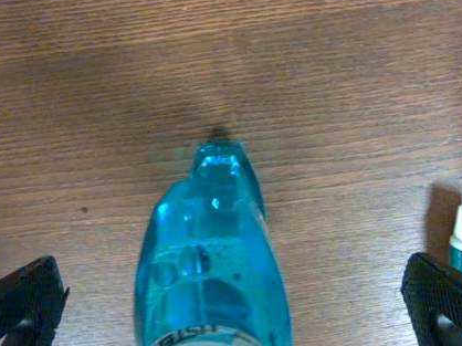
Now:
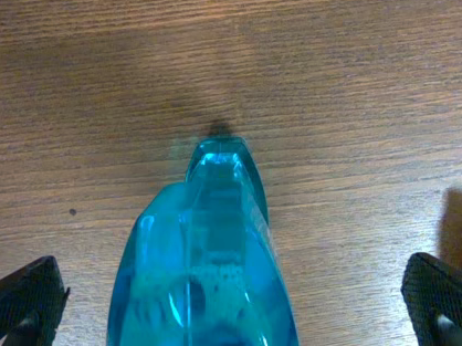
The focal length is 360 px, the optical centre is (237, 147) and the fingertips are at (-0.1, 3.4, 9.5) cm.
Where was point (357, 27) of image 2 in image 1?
[340, 36]
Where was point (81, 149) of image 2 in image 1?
[92, 152]
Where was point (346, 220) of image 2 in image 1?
[336, 215]
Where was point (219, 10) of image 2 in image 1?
[214, 25]
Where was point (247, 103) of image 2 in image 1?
[241, 108]
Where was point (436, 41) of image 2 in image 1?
[413, 48]
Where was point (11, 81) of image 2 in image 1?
[30, 91]
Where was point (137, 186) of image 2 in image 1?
[143, 185]
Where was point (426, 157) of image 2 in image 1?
[409, 155]
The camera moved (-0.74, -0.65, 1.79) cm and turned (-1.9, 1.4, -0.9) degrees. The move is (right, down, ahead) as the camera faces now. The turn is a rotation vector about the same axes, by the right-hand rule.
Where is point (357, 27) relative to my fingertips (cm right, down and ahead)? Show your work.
Match in image 1: (340, 36)
Lens distortion: small
With the camera's turn undone = (340, 36) rotated by (1.9, -1.4, 0.9) degrees = (333, 25)
Parallax in x = 333 - 357 = -24 px
Pixels from centre = 333 - 237 = 96 px
Depth = (focal length * move right - pixels from centre * move ahead) / parallax = (360 * (-0.74) - 96 * 1.79) / (-24) = (-266.4 - 171.84) / (-24) = -438.24 / (-24) = 18.3 cm
Right of the camera = (x - centre x) * depth / focal length = (357 - 237) * 18.3 / 360 = 6.1 cm
Down from the camera = (y - centre y) * depth / focal length = (27 - 147) * 18.3 / 360 = -6.1 cm
From the fingertips = (right, down, depth) - fingertips = (6.1, -6.1, 18.3) - (-0.1, 3.4, 9.5) = (6.2, -9.5, 8.8) cm
Between the fingers? no
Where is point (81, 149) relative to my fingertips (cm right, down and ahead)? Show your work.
Match in image 1: (92, 152)
Lens distortion: small
With the camera's turn undone = (92, 152) rotated by (1.9, -1.4, 0.9) degrees = (82, 138)
Parallax in y = 138 - 149 = -11 px
Pixels from centre = 138 - 147 = -9 px
Depth = (focal length * move down - pixels from centre * move ahead) / parallax = (360 * (-0.65) - (-9) * 1.79) / (-11) = (-234 - (-16.11)) / (-11) = -217.89 / (-11) = 19.8 cm
Right of the camera = (x - centre x) * depth / focal length = (81 - 237) * 19.8 / 360 = -8.6 cm
Down from the camera = (y - centre y) * depth / focal length = (149 - 147) * 19.8 / 360 = 0.1 cm
From the fingertips = (right, down, depth) - fingertips = (-8.6, 0.1, 19.8) - (-0.1, 3.4, 9.5) = (-8.5, -3.3, 10.3) cm
Between the fingers? no
